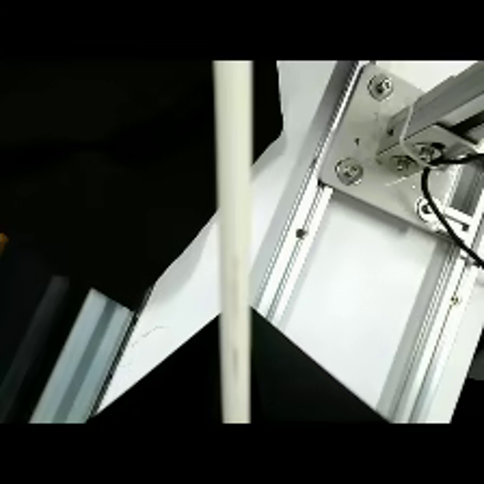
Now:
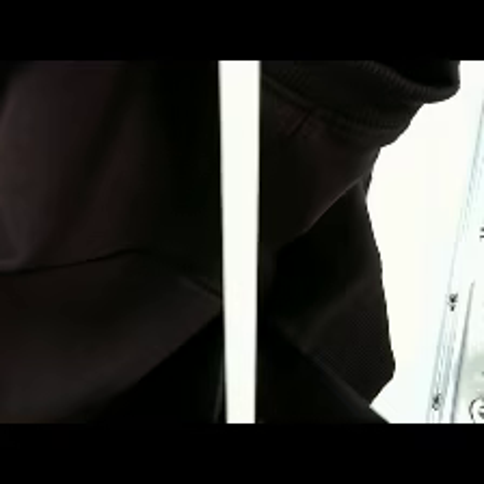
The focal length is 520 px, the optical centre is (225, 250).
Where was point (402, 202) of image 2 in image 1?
out of view
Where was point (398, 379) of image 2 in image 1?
[286, 140]
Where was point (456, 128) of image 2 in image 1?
out of view
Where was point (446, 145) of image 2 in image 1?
out of view
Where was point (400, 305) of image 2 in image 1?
[299, 80]
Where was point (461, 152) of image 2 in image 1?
out of view
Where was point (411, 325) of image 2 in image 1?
[306, 98]
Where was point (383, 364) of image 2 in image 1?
[269, 119]
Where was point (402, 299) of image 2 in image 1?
[302, 75]
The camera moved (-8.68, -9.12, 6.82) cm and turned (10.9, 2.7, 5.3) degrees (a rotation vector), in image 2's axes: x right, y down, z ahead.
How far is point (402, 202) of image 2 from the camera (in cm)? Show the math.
In image 1: out of view, so can't triangulate
Depth ≈ 36.0 cm
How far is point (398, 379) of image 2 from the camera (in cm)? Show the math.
In image 1: (286, 140)
Lens distortion: small
Without the rotation = (286, 140) rotated by (-10.9, -2.7, -5.3) degrees = (255, 237)
Disparity in x = 255 - 398 = -143 px
Pixels from centre = 255 - 225 = 30 px
Depth = (focal length · move right - pixels from centre · move ahead) / disparity = (520 · (-8.68) - 30 · 6.82) / (-143) = (-4513.6 - 204.6) / (-143) = -4718.2 / (-143) = 33.0 cm
